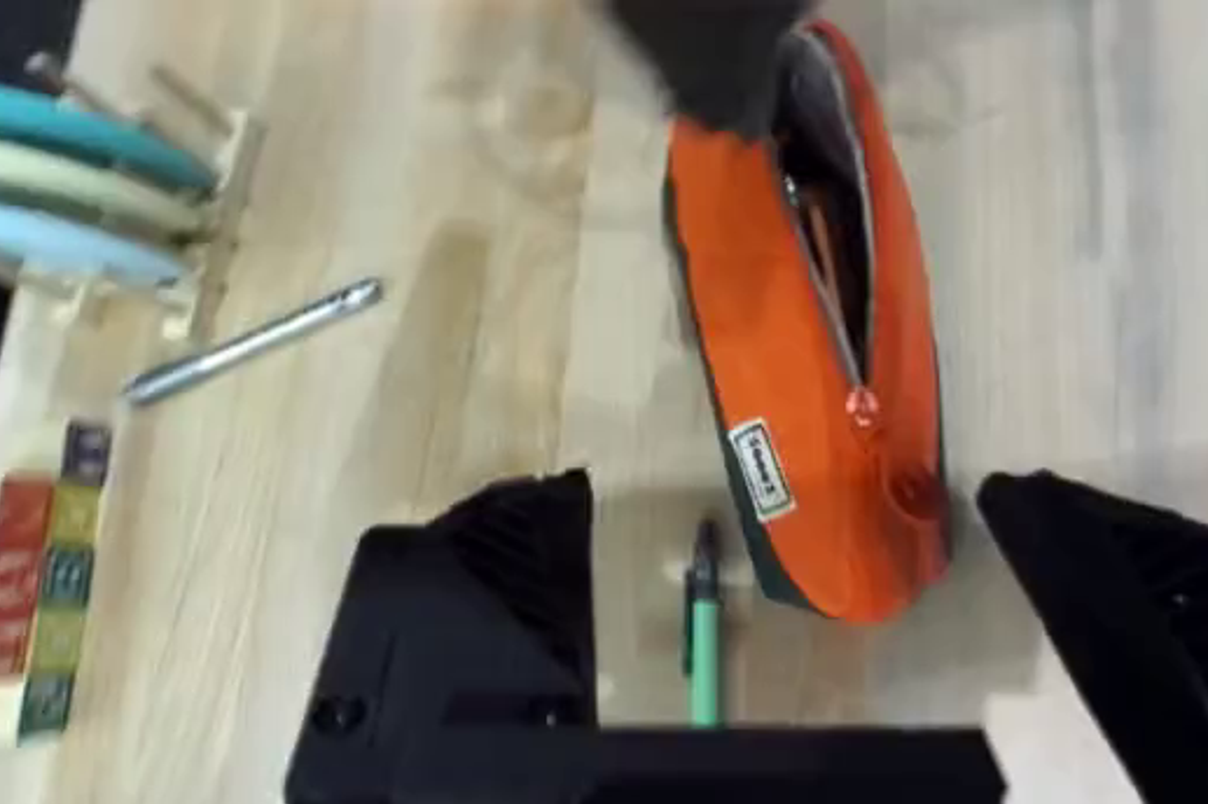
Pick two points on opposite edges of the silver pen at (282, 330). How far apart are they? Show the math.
Actual size ~ 14.4 cm
Edges: (124, 398), (384, 287)
Size in pixels = sqrt((384 - 124)**2 + (398 - 287)**2) = 283 px
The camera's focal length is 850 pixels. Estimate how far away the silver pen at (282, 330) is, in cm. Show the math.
Depth = focal length * actual size / size in pixels = 850 * 14.4 / 283 = 43.3 cm
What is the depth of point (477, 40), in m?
0.44
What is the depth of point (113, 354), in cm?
44.4
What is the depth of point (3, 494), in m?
0.37
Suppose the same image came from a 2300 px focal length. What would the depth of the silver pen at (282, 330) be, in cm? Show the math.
Depth = focal length * actual size / size in pixels = 2300 * 14.4 / 283 = 117.0 cm
